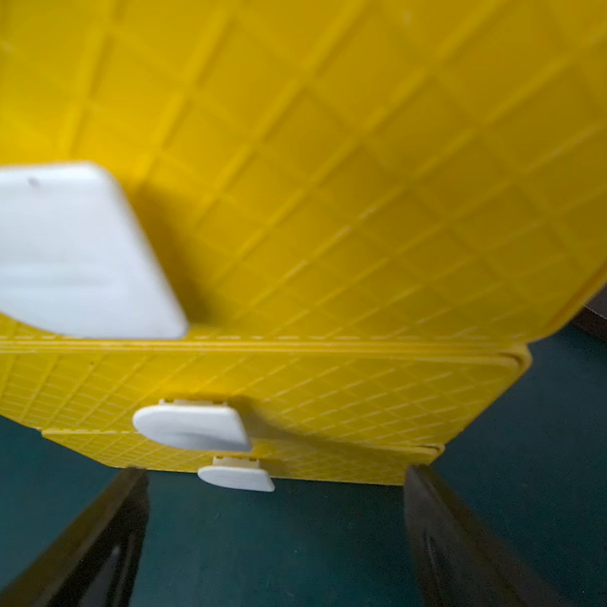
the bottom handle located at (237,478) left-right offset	Left 1.8 centimetres
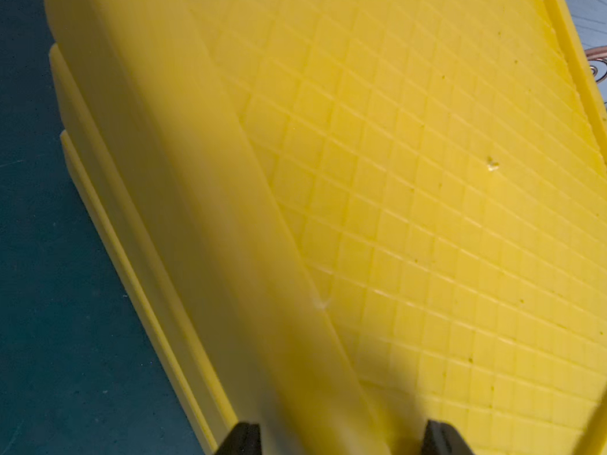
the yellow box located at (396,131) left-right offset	Right 1.3 centimetres
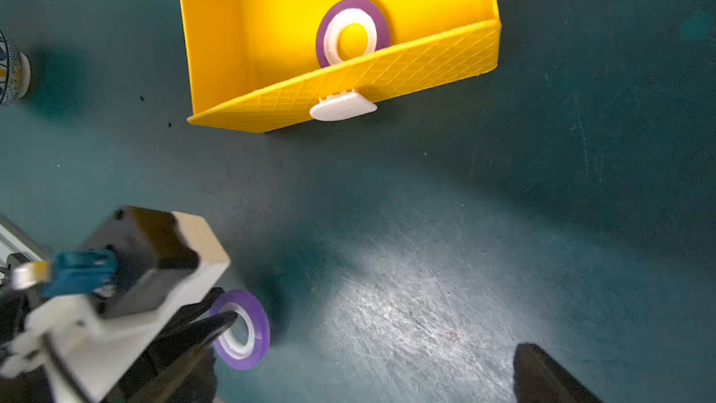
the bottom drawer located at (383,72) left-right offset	Right 1.1 centimetres
